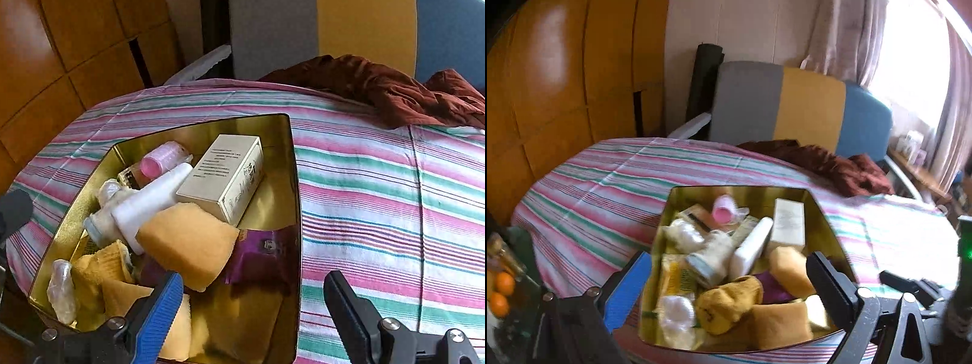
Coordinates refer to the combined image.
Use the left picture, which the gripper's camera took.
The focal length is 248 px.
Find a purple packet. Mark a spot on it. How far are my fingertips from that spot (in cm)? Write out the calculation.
Where the fingertips would meet: pixel (254, 275), depth: about 12.9 cm
Purple packet: pixel (262, 252), depth: about 19.1 cm
Ahead = object depth - fingertip depth = 19.1 - 12.9 = 6.2 cm
Right of the fingertips: about 0.6 cm
Down from the fingertips: about -0.1 cm
Distance = sqrt(ahead^2 + right^2 + down^2) = sqrt(6.2^2 + 0.6^2 + (-0.1)^2) = 6.2 cm
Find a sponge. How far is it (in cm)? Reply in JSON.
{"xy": [189, 243], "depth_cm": 17.8}
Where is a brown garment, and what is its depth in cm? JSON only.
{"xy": [399, 90], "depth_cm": 31.7}
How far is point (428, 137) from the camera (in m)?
0.307
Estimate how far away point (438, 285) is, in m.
0.172
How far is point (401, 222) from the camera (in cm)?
22.3
